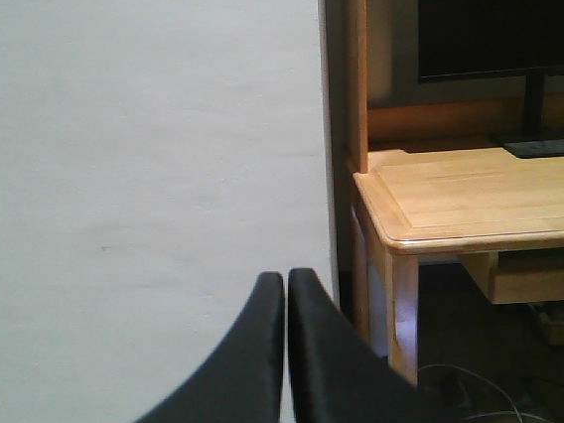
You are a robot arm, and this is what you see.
Estimate the true distance between the spot at [38, 75] and the spot at [170, 218].

0.343 m

Estimate the true distance between the spot at [25, 157] and the spot at [54, 356].

0.446 m

Estimate the true distance between the spot at [439, 281] and the spot at [554, 81].

0.906 m

please estimate depth for the spot at [260, 380]

0.074 m

Let me know the depth of the spot at [554, 81].

1.116 m

